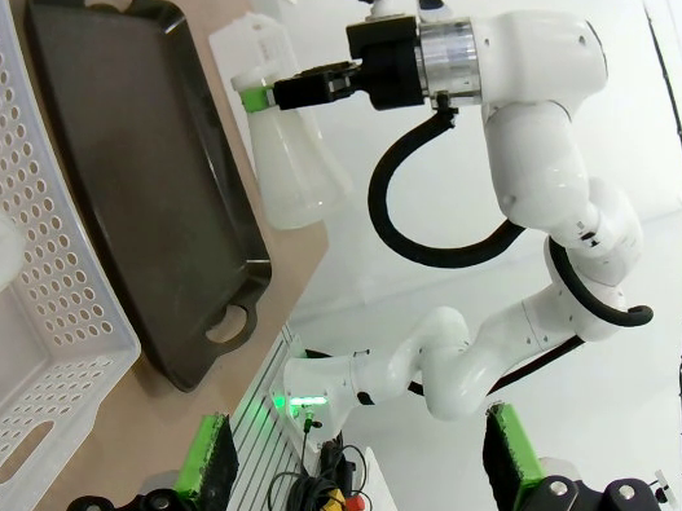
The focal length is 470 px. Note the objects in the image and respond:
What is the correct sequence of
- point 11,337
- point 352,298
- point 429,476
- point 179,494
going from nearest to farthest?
point 179,494 < point 11,337 < point 352,298 < point 429,476

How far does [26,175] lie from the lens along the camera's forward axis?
0.742 ft

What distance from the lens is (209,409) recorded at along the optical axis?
1.465ft

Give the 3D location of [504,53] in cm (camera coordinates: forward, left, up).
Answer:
(36.5, -14.1, 17.7)

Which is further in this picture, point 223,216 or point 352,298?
point 352,298

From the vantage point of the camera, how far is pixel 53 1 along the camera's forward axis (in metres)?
0.32

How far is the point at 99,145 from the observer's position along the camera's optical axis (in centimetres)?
37.1

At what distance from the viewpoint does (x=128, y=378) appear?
35.0cm

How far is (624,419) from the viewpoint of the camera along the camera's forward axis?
1820 millimetres

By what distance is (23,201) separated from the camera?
0.763ft

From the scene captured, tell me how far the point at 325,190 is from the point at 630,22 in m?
1.48

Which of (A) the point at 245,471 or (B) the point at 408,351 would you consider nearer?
(A) the point at 245,471

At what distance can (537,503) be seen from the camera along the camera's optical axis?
8.4 cm

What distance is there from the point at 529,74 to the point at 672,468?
8.447 ft

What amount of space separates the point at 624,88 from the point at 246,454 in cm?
161.1

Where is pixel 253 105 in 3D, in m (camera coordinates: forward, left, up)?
(0.438, 0.086, 0.147)

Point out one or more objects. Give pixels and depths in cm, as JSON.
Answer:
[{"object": "held flask", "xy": [295, 176], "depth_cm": 48.0}]

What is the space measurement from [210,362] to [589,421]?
78.85 inches
